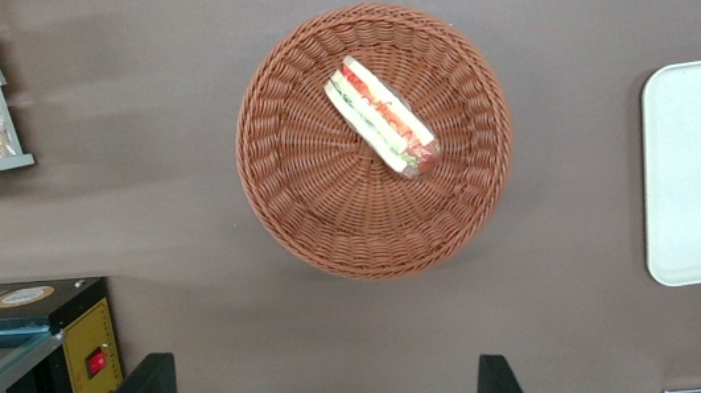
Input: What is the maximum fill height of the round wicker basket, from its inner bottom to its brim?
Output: 4 centimeters.
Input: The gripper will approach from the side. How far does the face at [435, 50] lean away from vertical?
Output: 29 degrees.
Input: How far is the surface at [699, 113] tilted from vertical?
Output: 89 degrees.
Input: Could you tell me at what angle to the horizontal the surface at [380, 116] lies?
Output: 41 degrees.
